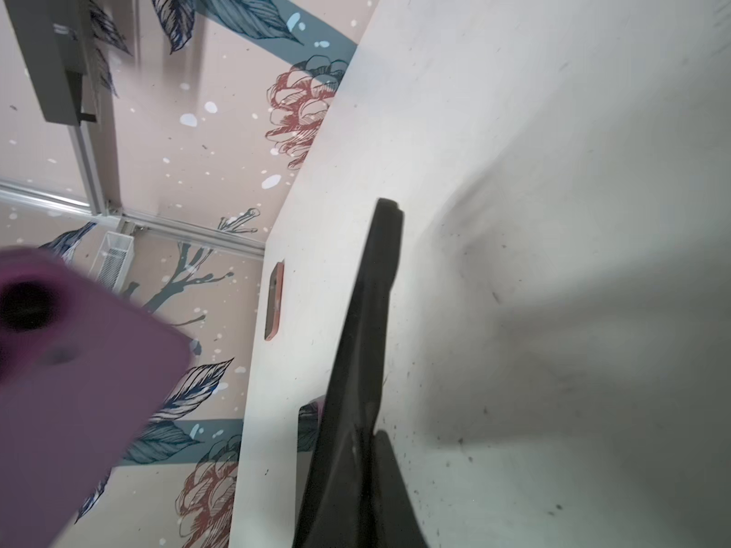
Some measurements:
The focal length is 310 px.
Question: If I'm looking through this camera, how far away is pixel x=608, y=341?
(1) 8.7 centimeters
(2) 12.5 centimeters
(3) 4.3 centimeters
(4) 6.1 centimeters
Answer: (2) 12.5 centimeters

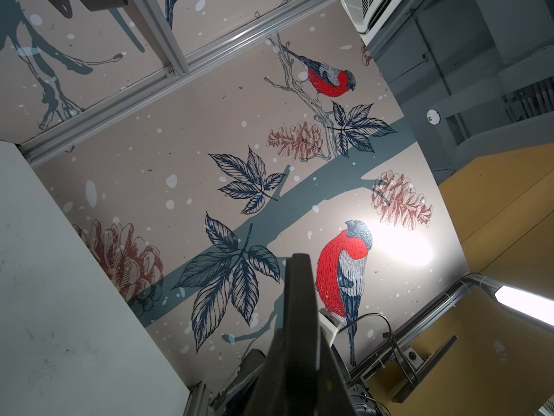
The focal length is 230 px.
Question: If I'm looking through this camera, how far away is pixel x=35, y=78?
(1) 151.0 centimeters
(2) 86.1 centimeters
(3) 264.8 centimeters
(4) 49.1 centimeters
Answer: (4) 49.1 centimeters

